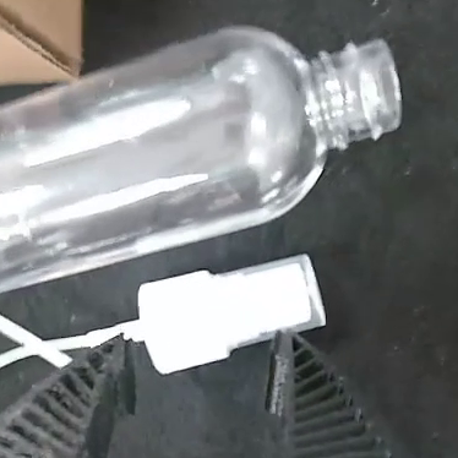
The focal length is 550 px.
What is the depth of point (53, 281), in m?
0.162
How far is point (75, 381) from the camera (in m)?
0.115
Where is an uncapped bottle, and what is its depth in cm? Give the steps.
Location: (107, 164)
Edge pixels: (112, 68), (171, 247)
Size in pixels = sqrt((171 - 112)^2 + (247 - 68)^2) = 188 px
Actual size ≈ 4.1 cm
Depth = focal length * actual size / size in pixels = 550 * 4.1 / 188 = 12.0 cm
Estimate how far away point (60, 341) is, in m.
0.162
